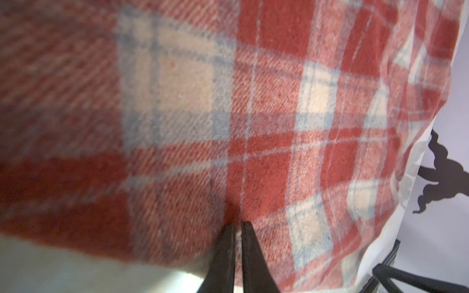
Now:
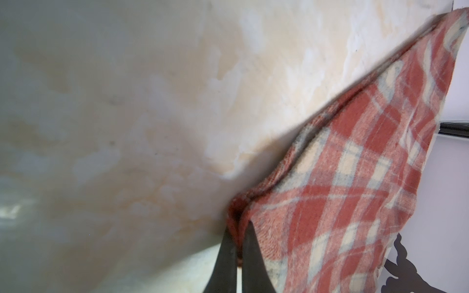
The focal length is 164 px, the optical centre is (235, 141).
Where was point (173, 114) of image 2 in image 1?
out of view
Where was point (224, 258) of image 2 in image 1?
on the gripper
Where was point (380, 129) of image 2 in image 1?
out of view
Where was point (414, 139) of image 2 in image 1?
out of view
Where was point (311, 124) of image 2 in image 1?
out of view
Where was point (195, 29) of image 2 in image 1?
out of view
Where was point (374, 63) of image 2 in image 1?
out of view
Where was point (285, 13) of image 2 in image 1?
out of view
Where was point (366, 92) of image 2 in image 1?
out of view
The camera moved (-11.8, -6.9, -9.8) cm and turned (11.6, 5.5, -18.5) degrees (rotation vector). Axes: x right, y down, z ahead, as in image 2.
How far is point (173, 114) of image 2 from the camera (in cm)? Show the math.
Match in image 1: out of view, so can't triangulate
Estimated depth ≈ 6.3 cm
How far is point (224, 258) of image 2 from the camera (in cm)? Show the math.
Match in image 1: it moves with the camera, so can't triangulate
Estimated depth ≈ 6.7 cm
